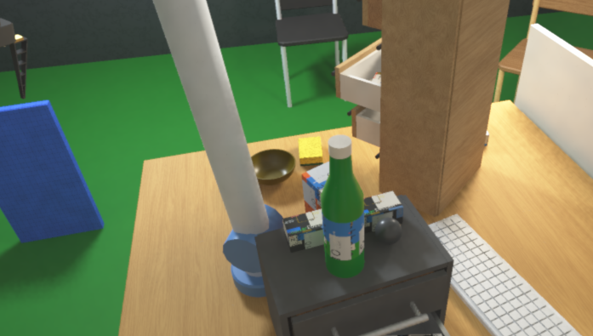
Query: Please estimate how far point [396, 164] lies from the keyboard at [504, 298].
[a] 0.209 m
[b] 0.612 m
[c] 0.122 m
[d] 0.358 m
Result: [d] 0.358 m
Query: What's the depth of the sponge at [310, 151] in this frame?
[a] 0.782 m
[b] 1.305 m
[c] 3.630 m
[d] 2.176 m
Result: [b] 1.305 m
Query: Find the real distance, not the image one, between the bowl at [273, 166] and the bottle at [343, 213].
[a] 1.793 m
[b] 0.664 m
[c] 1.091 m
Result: [b] 0.664 m
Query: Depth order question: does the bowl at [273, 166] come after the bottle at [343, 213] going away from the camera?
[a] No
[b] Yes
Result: [b] Yes
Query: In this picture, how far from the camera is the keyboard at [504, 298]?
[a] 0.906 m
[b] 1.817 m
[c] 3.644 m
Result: [a] 0.906 m
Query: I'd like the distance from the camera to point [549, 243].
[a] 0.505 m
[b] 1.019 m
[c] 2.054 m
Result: [b] 1.019 m
